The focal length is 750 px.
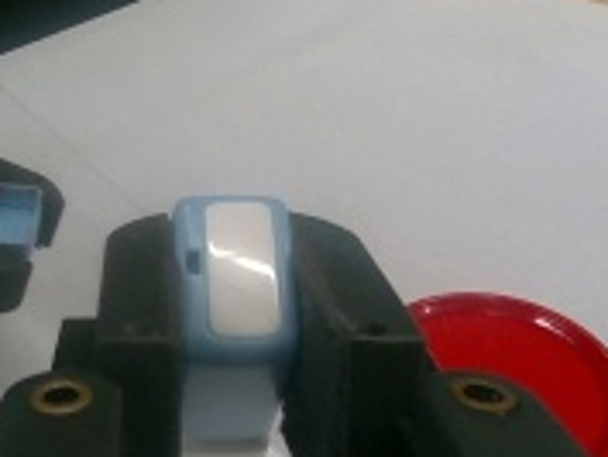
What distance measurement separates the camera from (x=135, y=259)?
0.09 m

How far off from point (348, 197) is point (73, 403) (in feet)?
0.89

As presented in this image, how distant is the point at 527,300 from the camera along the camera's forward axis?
278 millimetres

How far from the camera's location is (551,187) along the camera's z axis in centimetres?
32.8

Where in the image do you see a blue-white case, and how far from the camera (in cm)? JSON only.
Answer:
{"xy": [231, 324], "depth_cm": 8.7}

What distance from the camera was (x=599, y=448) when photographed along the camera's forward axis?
0.699 feet

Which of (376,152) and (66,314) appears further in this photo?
(376,152)

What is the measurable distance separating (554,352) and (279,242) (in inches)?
6.69

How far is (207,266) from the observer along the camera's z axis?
0.296 feet

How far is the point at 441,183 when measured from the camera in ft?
1.10

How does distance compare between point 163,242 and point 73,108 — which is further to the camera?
point 73,108

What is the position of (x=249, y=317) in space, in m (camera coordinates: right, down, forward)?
(-0.007, 0.010, 0.088)

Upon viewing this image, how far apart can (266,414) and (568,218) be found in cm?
24.2

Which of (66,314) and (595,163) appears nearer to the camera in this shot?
(66,314)

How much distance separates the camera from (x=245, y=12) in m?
0.50

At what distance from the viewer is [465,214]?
31.8 cm

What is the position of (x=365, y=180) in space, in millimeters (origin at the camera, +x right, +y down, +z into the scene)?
(25, -21, 342)

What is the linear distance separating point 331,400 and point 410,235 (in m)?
0.24
